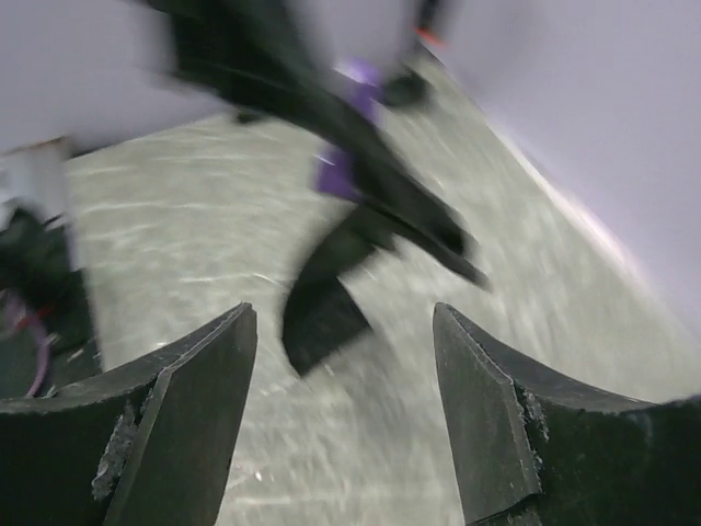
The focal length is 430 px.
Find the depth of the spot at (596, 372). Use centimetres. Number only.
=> 55
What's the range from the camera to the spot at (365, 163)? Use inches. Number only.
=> 10
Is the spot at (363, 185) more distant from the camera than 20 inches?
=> No.
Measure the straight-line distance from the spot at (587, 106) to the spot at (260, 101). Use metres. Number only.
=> 0.57
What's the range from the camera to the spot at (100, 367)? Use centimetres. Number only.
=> 53
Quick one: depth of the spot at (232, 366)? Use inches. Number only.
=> 5
